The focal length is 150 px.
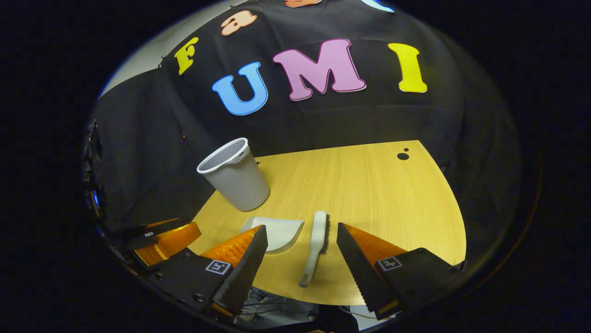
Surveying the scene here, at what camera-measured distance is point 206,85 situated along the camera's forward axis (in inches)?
23.85

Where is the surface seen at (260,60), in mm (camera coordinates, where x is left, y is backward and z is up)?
(177, -518, 612)

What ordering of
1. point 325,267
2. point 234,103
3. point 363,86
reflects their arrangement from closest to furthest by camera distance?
point 325,267 < point 363,86 < point 234,103

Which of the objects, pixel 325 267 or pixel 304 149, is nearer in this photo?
pixel 325 267

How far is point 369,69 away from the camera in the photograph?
1.405ft

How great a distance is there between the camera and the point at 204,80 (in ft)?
1.90

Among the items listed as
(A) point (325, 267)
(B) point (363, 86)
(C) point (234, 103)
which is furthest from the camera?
(C) point (234, 103)

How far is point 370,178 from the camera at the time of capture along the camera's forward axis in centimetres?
50.5

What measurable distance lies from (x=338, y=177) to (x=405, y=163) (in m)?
0.31

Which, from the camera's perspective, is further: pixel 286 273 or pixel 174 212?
pixel 174 212

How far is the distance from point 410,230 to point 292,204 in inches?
15.89

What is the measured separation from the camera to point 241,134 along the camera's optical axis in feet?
2.80

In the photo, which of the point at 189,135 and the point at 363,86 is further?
the point at 189,135

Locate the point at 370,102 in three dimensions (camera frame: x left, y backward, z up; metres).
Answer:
(-0.337, -0.547, 0.349)

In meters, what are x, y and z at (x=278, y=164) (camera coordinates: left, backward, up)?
(0.102, -0.807, 0.036)

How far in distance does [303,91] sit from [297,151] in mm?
396

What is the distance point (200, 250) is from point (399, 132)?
1.11 meters

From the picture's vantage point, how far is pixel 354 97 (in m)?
0.55

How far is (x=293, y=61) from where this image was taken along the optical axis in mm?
487

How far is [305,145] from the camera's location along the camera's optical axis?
821 millimetres

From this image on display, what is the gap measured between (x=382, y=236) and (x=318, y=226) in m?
0.18

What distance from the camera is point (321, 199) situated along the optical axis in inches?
19.58

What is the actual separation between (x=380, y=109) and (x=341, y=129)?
0.754 ft
